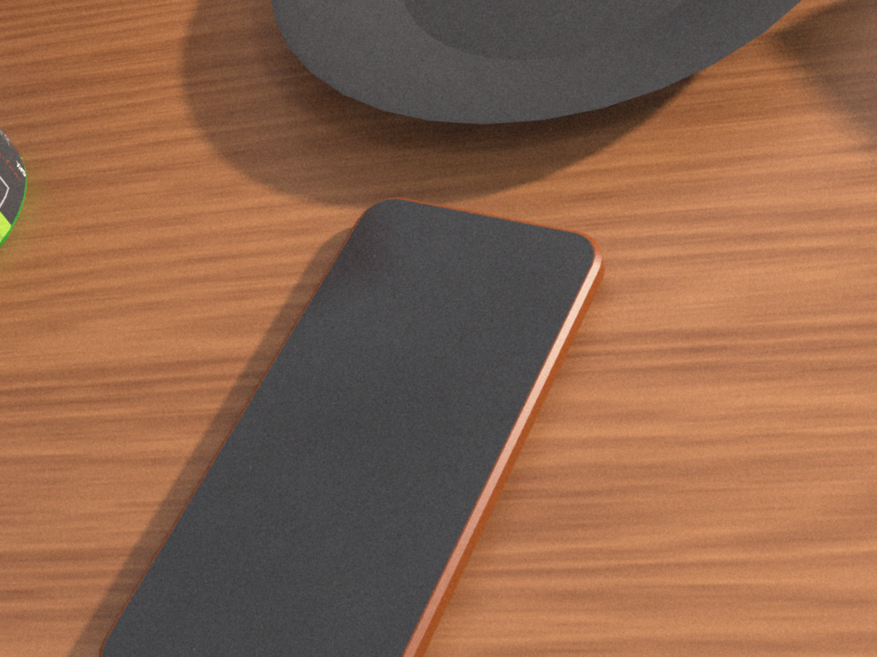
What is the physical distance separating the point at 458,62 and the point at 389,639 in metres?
0.195

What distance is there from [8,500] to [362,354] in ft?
0.358

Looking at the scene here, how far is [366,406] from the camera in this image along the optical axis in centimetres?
33.6

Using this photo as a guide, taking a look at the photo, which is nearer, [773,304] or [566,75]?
[773,304]

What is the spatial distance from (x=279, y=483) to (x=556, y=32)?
17.6 cm

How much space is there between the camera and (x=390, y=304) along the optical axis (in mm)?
355

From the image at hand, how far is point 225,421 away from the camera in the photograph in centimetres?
35.6

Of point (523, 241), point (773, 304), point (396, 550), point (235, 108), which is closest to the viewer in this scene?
point (396, 550)

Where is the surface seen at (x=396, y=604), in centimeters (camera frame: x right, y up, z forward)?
(-1.0, -6.5, 30.0)

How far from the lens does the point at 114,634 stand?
12.39 inches

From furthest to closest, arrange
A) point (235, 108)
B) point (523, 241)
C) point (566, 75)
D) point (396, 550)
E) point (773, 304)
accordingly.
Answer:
point (235, 108)
point (566, 75)
point (523, 241)
point (773, 304)
point (396, 550)

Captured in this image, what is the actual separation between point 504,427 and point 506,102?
0.109 m

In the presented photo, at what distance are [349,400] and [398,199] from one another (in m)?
0.070

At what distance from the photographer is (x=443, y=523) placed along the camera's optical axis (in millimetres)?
309

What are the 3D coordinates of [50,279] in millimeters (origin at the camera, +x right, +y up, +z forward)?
(-124, 16, 409)

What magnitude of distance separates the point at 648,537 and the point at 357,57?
191mm

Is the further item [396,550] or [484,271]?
[484,271]

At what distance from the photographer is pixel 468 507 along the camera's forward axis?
1.017 feet

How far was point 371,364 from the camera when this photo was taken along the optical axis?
0.344 m

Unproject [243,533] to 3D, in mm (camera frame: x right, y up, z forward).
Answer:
(-49, -52, 322)

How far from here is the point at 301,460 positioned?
331mm

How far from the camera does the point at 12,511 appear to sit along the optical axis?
35.7cm

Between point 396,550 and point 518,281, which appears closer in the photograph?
point 396,550
